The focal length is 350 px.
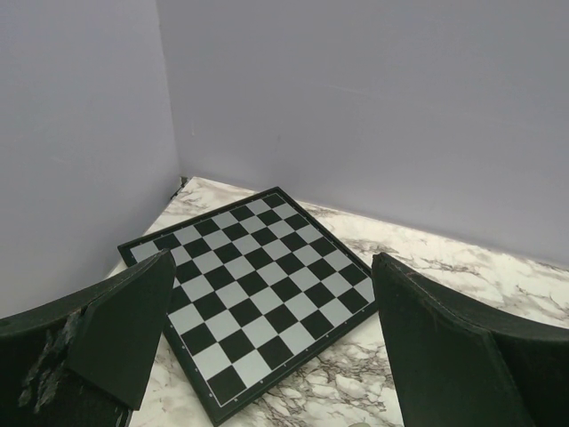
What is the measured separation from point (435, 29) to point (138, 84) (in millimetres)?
452

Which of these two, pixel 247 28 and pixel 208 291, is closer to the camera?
pixel 208 291

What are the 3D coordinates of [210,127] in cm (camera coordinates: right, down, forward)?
(-14.8, -17.4, 67.2)

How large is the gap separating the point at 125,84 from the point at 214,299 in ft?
1.15

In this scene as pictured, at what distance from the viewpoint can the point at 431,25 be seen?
0.47 meters

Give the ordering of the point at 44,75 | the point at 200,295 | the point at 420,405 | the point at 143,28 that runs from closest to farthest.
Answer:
1. the point at 420,405
2. the point at 44,75
3. the point at 200,295
4. the point at 143,28

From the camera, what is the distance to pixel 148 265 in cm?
12.4

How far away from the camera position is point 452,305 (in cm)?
8.8

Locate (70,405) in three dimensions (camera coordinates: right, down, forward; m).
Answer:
(-0.049, 0.043, 0.078)

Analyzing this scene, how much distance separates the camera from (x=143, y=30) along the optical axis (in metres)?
0.53

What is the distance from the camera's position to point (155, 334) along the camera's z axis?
0.416 ft

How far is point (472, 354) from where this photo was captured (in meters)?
0.07

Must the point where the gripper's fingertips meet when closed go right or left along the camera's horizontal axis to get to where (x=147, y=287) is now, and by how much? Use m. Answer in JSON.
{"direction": "left", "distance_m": 0.042}

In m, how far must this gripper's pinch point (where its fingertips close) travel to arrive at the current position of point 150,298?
0.05

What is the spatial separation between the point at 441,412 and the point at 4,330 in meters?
0.10

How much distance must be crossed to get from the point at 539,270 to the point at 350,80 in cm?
48.4

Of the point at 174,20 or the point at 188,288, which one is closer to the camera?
the point at 188,288

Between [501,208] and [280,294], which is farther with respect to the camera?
[501,208]

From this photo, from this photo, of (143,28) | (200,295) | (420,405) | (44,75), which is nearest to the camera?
(420,405)

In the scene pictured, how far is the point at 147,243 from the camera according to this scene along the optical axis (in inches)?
22.06

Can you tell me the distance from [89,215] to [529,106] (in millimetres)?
666

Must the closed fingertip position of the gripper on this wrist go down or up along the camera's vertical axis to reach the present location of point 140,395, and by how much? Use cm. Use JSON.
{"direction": "down", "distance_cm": 4.0}

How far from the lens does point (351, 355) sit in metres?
0.47

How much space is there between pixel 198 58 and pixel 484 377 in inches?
25.07

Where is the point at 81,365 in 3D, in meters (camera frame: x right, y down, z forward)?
(-0.049, 0.035, 0.082)

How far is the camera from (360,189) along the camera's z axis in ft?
2.20

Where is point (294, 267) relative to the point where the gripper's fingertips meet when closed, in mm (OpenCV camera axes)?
(19, 60, 403)
